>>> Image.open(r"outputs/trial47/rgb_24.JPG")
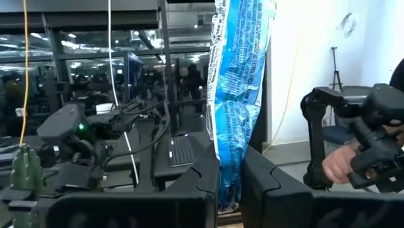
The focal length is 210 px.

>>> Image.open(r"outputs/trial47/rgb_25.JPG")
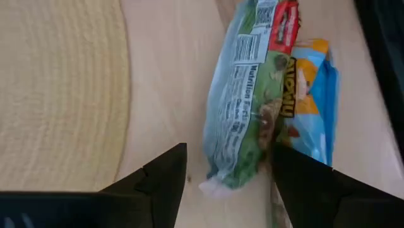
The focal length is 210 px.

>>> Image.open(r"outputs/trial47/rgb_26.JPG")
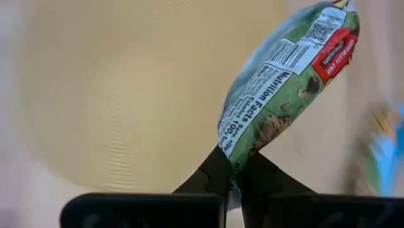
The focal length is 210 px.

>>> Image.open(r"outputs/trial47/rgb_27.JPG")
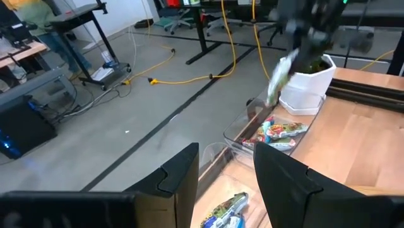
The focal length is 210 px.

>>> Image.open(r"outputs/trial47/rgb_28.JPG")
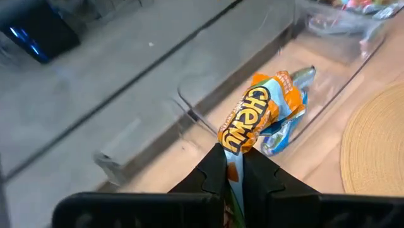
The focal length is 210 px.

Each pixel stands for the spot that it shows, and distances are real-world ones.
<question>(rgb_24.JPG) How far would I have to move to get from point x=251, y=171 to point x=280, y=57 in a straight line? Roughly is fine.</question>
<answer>11ft</answer>
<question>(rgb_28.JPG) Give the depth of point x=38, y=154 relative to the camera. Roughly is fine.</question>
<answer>5ft</answer>
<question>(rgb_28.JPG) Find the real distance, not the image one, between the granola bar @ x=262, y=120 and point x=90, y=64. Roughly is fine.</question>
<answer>8ft</answer>
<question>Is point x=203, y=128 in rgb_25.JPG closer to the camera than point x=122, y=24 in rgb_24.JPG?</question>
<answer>Yes</answer>
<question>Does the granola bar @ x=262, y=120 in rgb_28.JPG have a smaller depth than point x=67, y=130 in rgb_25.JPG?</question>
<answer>Yes</answer>
